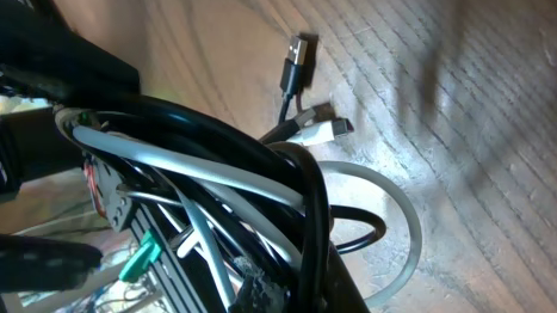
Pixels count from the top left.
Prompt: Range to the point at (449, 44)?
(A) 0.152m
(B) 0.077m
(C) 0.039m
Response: A

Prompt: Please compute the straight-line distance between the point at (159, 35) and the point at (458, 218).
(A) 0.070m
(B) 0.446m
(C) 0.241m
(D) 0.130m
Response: C

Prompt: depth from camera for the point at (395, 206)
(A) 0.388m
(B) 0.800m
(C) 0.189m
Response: C

